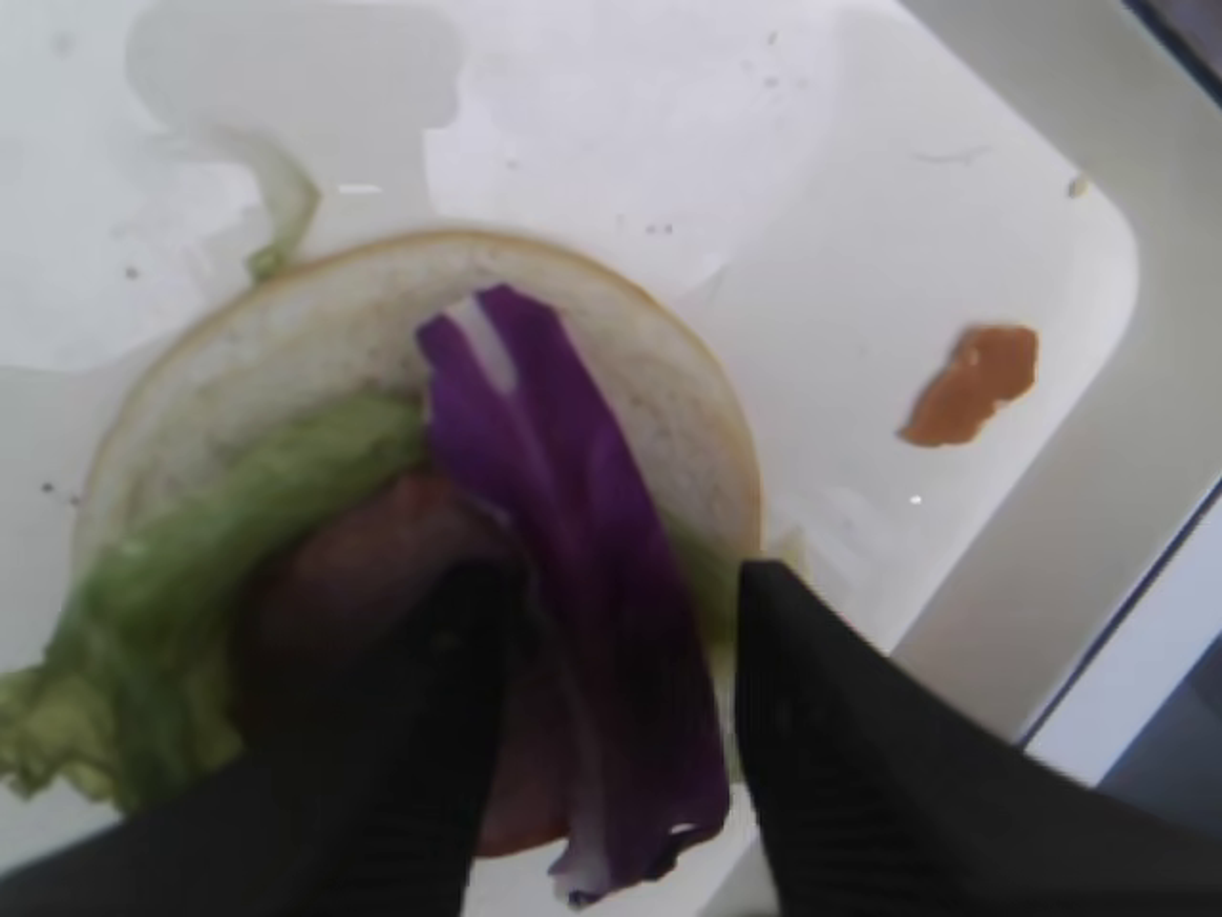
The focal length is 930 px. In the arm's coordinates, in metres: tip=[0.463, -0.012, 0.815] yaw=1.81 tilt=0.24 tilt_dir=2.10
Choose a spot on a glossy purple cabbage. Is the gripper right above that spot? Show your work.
Glossy purple cabbage: at (571, 633)
Spot straight below the gripper: (621, 630)
Error right in the image ~ -0.009 m
Error up in the image ~ 0.005 m
Image right, in the arm's axes = (cos(yaw), sin(yaw)) = (cos(1.81), sin(1.81)) = (-0.237, 0.972)
Image up, in the arm's axes = (-sin(yaw), cos(yaw)) = (-0.972, -0.237)
Move = error right * image right + error up * image up = -0.009 * (-0.237, 0.972) + 0.005 * (-0.972, -0.237) = (-0.003, -0.010) m
New position = tip + move = (0.463, -0.012) + (-0.003, -0.010) = (0.460, -0.022) m
Distance to move = sqrt((-0.003)**2 + (-0.010)**2) = 0.010 m
Lined up (within 0.02 m)? 0.010 < 0.02, so yes
